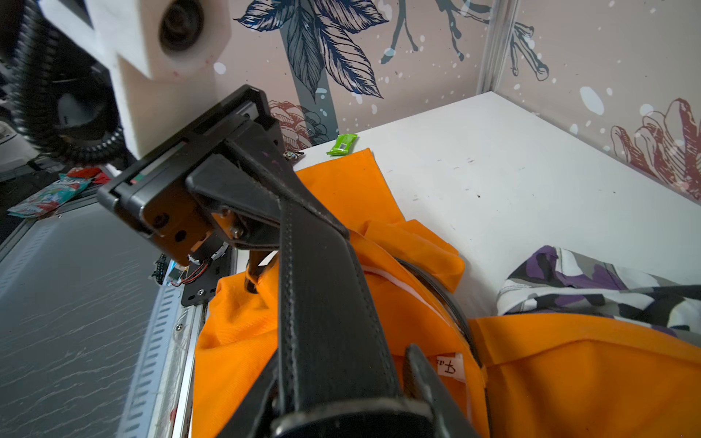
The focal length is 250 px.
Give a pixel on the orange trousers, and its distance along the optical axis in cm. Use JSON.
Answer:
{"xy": [568, 378], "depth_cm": 20.2}

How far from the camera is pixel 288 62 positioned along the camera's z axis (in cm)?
58.2

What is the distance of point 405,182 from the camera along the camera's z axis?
499mm

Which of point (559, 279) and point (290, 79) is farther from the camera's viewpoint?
point (290, 79)

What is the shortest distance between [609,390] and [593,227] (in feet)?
0.88

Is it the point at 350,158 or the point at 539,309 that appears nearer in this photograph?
the point at 539,309

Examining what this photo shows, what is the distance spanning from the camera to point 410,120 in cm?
65.6

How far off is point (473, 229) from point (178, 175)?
15.85 inches

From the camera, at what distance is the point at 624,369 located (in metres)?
0.19

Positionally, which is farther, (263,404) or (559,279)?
(559,279)

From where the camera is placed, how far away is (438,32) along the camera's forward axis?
620 millimetres

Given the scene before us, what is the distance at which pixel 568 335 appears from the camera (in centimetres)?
21.0

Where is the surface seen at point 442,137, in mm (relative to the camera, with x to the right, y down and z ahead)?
(222, -174, 583)

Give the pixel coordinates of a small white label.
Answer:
(449,367)

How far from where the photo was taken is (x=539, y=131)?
53.7 centimetres

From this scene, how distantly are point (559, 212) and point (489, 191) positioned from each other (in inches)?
4.12

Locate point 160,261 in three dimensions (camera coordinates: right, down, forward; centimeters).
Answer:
(-35.2, 8.0, 46.1)

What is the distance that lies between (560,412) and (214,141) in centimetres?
31.0

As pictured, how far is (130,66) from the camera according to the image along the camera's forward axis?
8.5cm
